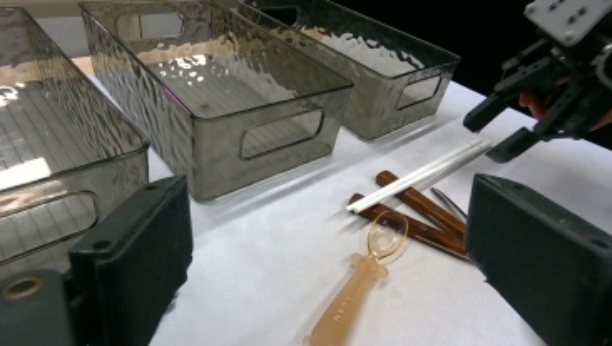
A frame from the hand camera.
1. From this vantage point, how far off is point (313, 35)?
About 599 millimeters.
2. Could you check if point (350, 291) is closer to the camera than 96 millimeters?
No
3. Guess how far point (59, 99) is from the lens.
Roughly 332 millimeters from the viewpoint.
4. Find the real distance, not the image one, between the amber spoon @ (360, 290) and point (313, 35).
474 millimeters
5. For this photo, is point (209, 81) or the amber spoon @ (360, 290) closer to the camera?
It's the amber spoon @ (360, 290).
